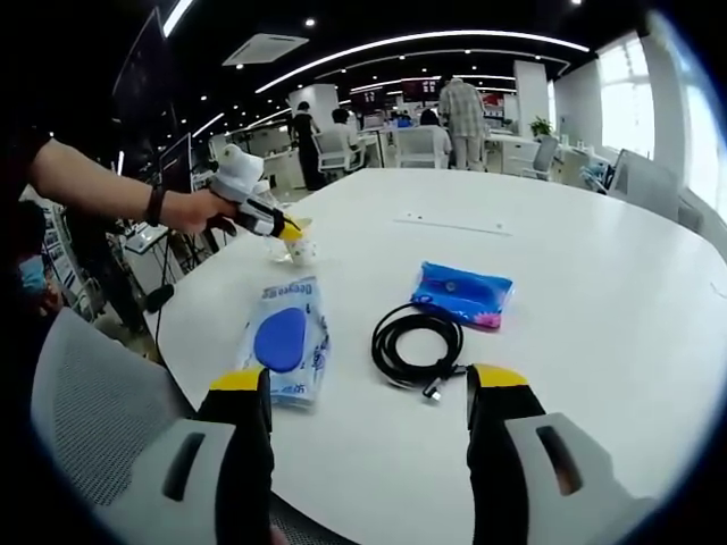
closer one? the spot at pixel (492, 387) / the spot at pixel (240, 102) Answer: spot at pixel (492, 387)
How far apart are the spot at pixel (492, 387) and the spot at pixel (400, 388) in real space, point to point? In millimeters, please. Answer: 168
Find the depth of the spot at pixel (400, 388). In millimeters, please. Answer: 226
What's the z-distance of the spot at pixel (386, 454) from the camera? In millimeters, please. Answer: 167
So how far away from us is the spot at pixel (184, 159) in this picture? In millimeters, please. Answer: 533
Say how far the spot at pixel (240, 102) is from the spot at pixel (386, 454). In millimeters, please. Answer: 6874
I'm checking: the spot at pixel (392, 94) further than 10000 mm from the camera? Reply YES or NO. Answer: NO
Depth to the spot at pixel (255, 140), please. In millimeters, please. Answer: 4787
